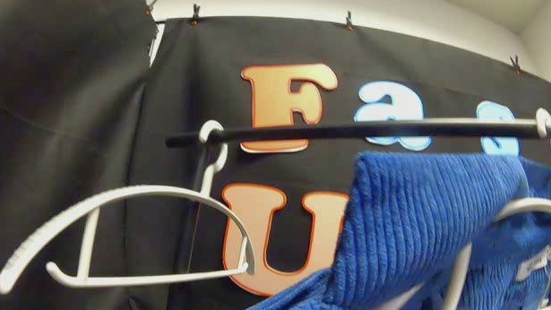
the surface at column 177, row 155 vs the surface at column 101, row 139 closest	The surface at column 101, row 139
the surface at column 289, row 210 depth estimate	66.9 cm
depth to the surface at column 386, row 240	9.8 cm
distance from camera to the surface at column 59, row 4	38.0 cm
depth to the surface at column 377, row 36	89.1 cm
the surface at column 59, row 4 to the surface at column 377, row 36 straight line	94.5 cm
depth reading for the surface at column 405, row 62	84.3 cm
